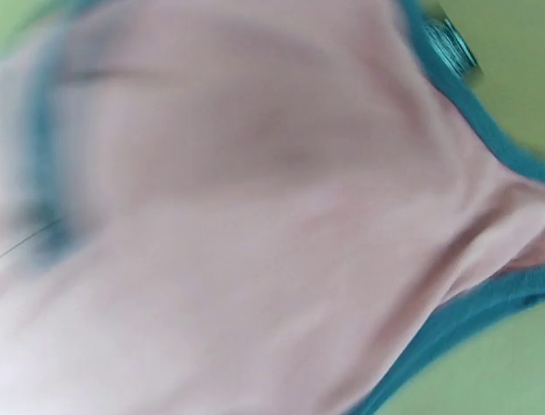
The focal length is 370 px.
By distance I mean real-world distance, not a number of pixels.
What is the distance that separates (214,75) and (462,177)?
13.8 centimetres

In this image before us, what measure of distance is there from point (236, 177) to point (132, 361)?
108 millimetres

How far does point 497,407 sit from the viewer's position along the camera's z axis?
0.635 feet

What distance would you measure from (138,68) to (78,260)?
0.323 feet

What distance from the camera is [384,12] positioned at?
173 mm

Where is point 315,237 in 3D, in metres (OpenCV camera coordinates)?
(0.020, 0.014, 0.175)

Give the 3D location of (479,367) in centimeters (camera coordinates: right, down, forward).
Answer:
(13.0, 9.9, 18.9)

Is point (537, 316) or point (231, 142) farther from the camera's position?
point (537, 316)

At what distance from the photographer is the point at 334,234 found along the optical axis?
0.578 feet

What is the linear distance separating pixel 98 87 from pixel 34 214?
0.235 feet

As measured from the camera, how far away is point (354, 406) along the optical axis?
0.182 meters

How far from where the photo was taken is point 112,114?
0.164m

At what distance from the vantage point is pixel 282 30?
0.169m

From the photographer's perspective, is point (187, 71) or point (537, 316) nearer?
point (187, 71)

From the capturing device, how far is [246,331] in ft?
0.572

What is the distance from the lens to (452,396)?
0.189 metres

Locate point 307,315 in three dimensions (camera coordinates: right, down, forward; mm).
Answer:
(17, 53, 177)

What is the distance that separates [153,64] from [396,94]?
0.399ft

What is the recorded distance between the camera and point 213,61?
0.167 metres

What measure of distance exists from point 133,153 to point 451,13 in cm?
19.3
